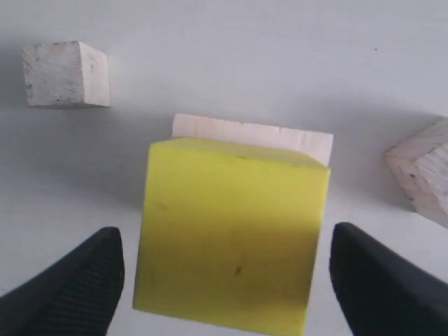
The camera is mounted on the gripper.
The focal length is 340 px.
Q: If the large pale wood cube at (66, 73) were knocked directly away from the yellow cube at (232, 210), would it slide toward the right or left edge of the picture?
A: left
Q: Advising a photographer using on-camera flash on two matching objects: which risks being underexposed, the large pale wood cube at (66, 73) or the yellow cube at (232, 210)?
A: the large pale wood cube
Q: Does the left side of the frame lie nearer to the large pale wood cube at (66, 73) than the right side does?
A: yes
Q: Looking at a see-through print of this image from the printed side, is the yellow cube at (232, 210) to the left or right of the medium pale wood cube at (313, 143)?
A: left
